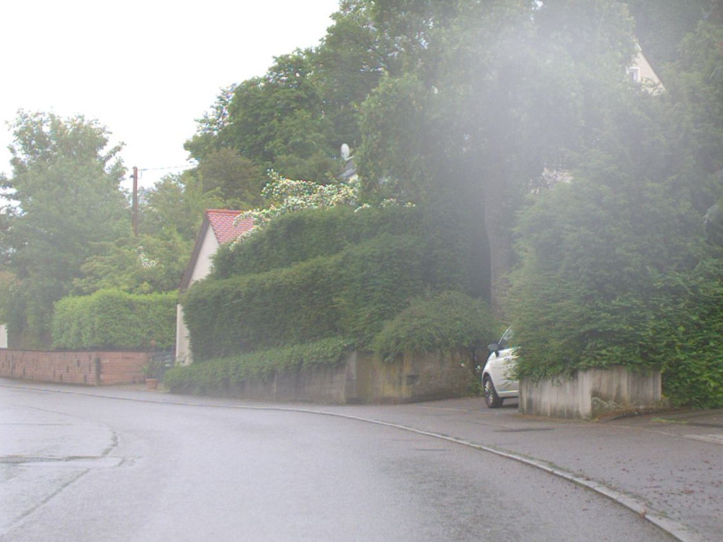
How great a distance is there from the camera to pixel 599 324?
30.1m

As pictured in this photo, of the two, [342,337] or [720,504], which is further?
[342,337]

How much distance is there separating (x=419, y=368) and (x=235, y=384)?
15.5 m

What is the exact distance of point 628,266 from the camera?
29912 mm

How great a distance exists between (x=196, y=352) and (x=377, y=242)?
26.9 metres

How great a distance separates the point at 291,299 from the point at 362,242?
2.69 m

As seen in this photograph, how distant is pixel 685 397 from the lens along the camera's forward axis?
1187 inches

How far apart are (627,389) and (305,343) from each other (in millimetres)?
25483

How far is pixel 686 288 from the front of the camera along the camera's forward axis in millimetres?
30147

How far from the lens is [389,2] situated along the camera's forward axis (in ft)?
165

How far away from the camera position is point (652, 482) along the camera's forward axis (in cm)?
1657

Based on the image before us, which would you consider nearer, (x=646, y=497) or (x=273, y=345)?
(x=646, y=497)

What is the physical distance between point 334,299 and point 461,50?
8.73 m

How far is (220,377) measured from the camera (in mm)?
62163

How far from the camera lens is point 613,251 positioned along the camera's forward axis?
29.9 metres

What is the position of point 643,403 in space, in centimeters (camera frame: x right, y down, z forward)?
(381, 178, 2991)

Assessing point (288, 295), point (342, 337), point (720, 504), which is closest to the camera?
point (720, 504)

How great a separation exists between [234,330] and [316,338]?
8892mm

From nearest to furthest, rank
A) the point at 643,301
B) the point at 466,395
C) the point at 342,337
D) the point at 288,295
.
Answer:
the point at 643,301
the point at 466,395
the point at 342,337
the point at 288,295

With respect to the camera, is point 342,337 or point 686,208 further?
point 342,337

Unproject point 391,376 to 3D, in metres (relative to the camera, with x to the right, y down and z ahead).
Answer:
(0.64, 2.27, 48.19)

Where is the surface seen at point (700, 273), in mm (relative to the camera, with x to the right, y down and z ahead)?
(4601, 35, 30086)

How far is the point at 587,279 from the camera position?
101ft
